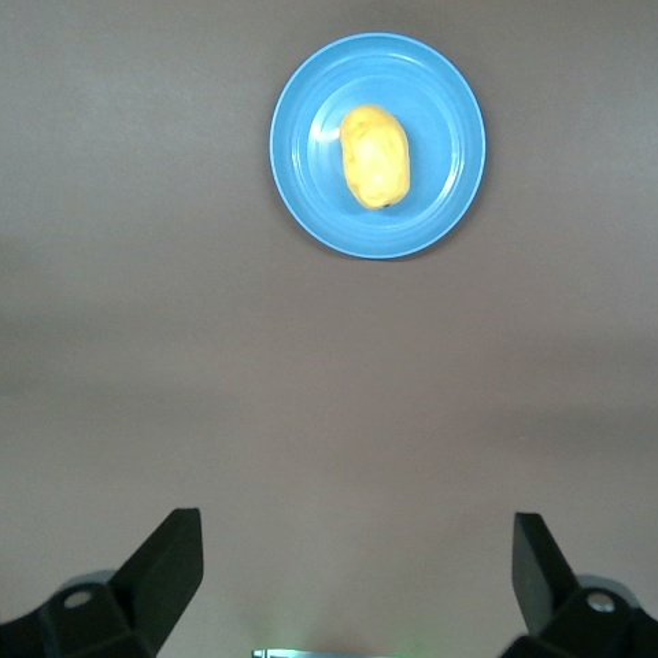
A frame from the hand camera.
Operator: Which way must you shift to be aligned with the round blue plate seen at (395, 71): left or right?
Robot: right
Operator: Tell me how much farther the gripper must advance to line up with the round blue plate seen at (395, 71).
Robot: 35.7 cm
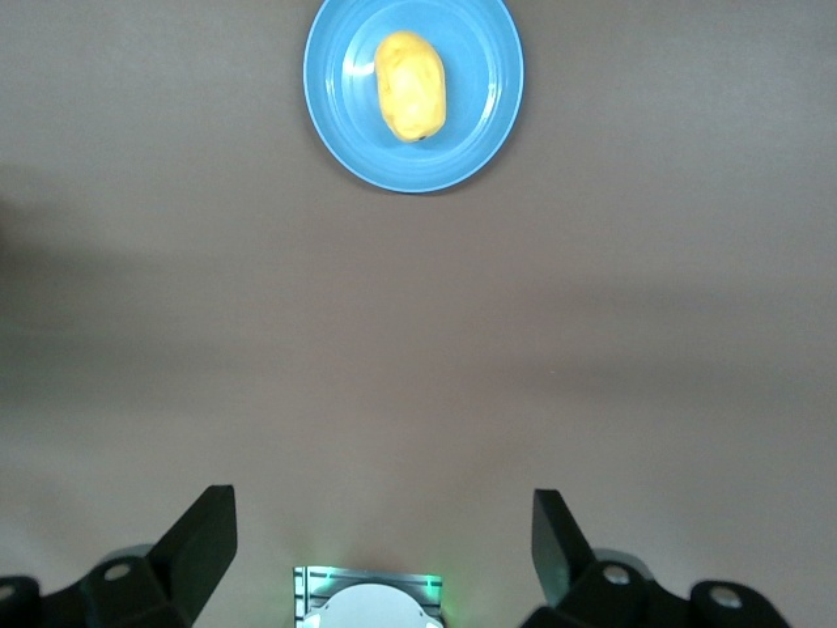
Operator: Which way must you shift to be aligned with the round blue plate seen at (472, 33): left or right?
Robot: right
Operator: Tell me how much farther the gripper must advance to line up with the round blue plate seen at (472, 33).
Robot: 32.6 cm
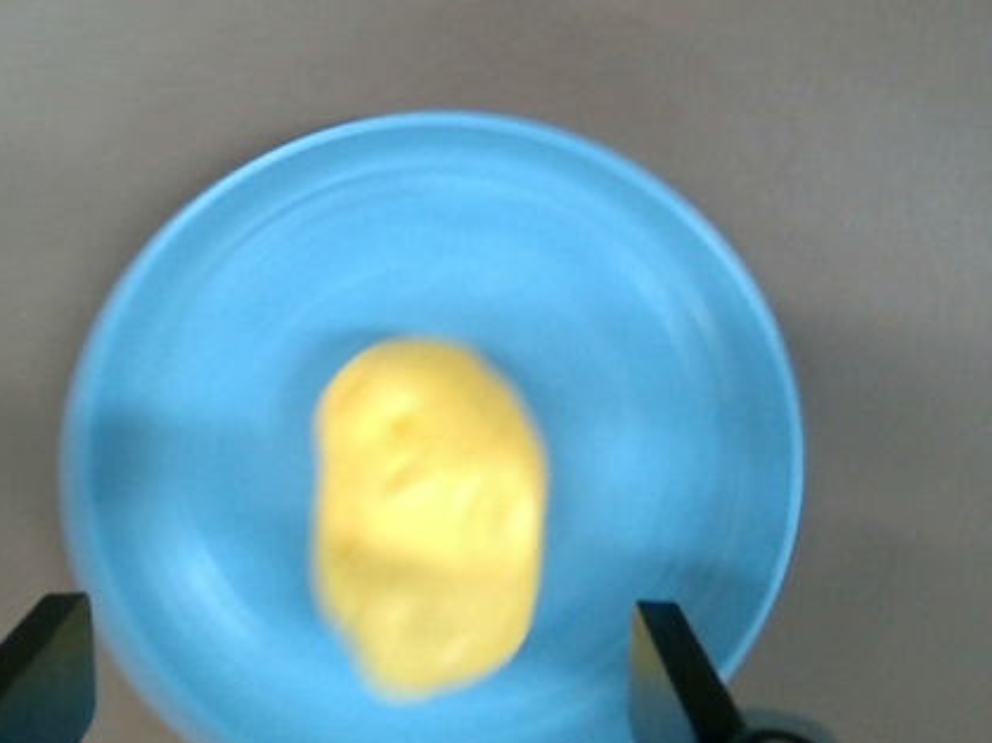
Operator: Which way must you shift to be aligned with the small oval yellow-orange potato seen at (432, 450): left or right?
Robot: right
Operator: Tell me how much farther the gripper must advance to line up with the small oval yellow-orange potato seen at (432, 450).
Robot: 6.3 cm
